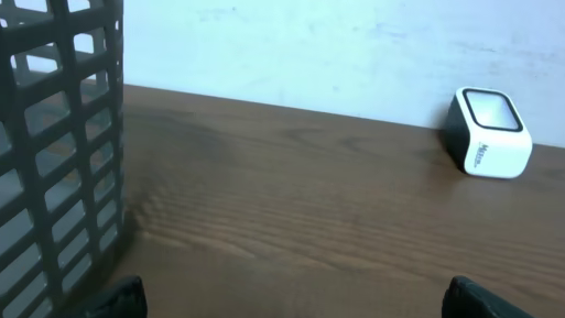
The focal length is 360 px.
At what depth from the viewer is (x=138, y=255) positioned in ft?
0.978

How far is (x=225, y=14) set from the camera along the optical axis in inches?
20.89

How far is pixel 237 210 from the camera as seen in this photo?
363mm

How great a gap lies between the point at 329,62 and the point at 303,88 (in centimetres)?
5.9

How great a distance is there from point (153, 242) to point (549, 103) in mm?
601

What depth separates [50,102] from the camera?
17.5 centimetres

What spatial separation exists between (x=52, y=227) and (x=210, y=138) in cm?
30.2

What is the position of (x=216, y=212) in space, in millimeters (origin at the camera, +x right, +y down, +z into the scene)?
(-65, 54, 356)

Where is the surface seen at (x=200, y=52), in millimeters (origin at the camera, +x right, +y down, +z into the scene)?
(-126, -165, 563)

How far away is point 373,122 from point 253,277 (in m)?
0.378

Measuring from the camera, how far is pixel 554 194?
466 millimetres

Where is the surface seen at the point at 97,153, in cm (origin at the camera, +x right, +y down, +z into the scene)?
(-11.4, -0.3, 22.3)

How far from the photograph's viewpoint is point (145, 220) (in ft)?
1.099

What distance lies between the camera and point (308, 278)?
0.979 ft

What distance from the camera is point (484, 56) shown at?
0.522 meters

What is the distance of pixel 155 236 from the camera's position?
0.320m

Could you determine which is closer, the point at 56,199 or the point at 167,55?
the point at 56,199

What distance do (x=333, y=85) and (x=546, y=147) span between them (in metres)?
0.382

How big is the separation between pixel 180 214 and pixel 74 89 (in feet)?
0.631

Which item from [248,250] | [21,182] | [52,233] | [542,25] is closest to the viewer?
[21,182]

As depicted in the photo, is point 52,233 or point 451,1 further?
point 451,1

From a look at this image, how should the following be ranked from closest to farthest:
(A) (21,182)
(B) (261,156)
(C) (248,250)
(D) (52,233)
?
(A) (21,182)
(D) (52,233)
(C) (248,250)
(B) (261,156)

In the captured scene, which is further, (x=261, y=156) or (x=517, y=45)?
(x=517, y=45)
